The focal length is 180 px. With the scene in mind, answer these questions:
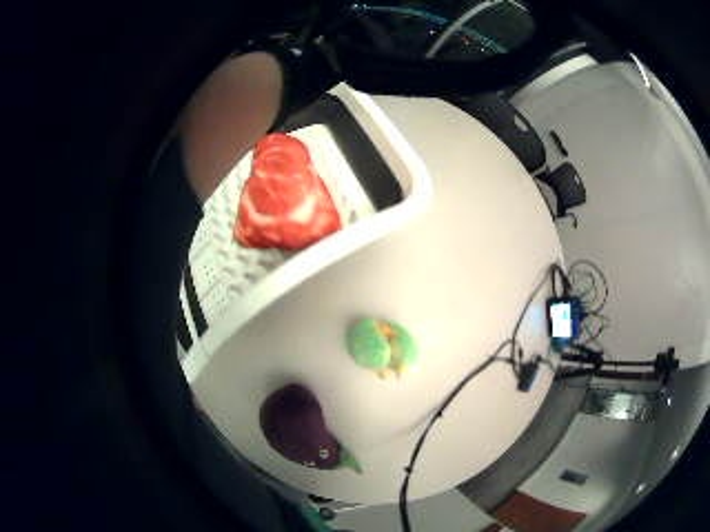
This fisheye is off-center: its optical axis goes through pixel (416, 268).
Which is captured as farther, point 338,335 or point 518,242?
point 518,242

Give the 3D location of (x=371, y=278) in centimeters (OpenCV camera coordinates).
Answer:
(-6.2, 1.4, 24.9)

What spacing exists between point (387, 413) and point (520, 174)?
77.9 cm

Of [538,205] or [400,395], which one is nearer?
[400,395]

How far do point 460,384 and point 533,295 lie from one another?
0.31 meters

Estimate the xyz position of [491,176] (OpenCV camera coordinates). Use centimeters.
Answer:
(20.8, -25.5, 43.5)

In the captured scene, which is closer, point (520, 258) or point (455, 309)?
point (455, 309)

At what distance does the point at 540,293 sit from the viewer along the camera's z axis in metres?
0.45

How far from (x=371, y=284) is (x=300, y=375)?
0.534 feet

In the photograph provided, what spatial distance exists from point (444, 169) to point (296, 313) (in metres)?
0.38

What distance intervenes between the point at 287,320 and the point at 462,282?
283 mm

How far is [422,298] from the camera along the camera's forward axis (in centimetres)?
28.0

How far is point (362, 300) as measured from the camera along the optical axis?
23.8 centimetres

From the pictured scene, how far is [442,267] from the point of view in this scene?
307 millimetres

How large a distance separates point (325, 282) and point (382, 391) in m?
0.17

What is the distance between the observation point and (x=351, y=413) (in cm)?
19.7

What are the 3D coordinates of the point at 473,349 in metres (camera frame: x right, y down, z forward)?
(0.108, 0.152, 0.309)

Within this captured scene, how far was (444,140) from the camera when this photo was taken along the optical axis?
37.9cm

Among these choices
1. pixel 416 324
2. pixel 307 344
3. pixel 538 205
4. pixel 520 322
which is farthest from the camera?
pixel 538 205

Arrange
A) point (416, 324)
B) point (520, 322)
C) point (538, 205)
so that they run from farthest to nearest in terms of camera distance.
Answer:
point (538, 205), point (520, 322), point (416, 324)

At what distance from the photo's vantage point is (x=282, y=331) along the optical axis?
180mm

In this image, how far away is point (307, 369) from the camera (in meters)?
0.18

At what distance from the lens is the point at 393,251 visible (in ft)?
0.89
